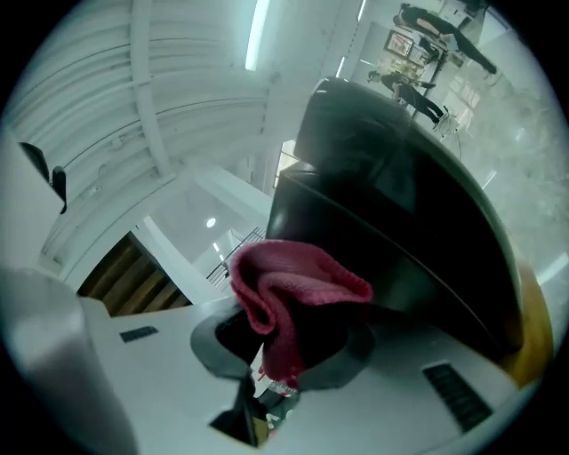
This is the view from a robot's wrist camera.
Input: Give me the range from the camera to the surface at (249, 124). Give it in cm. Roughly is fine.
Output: The depth is 199 cm.
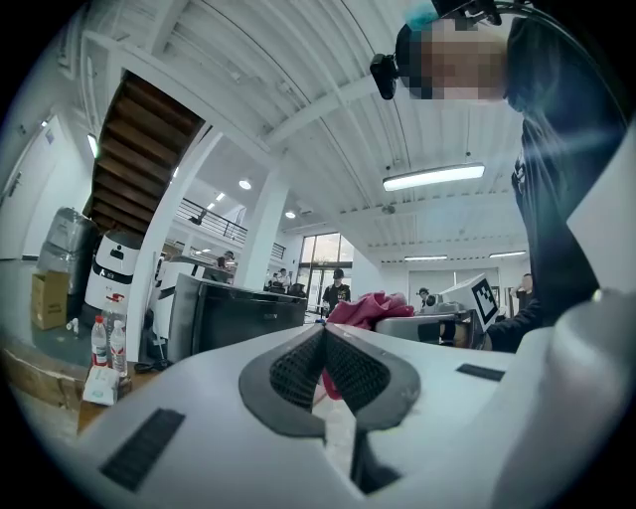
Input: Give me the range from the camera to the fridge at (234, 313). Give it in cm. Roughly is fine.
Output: The depth is 40 cm.
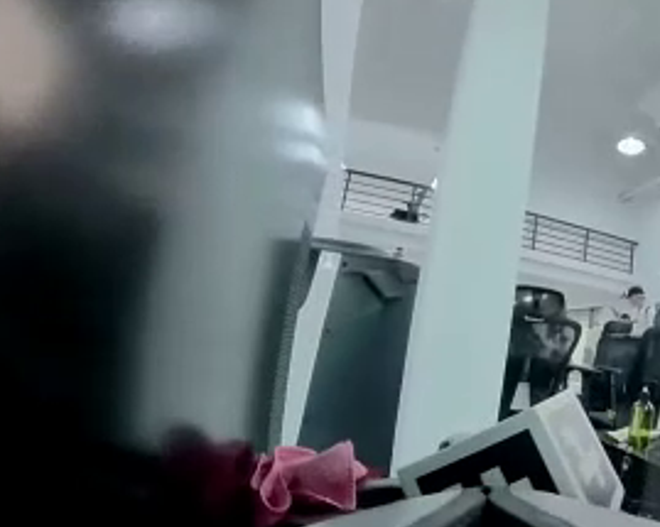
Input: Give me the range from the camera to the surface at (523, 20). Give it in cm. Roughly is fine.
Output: The depth is 86 cm.
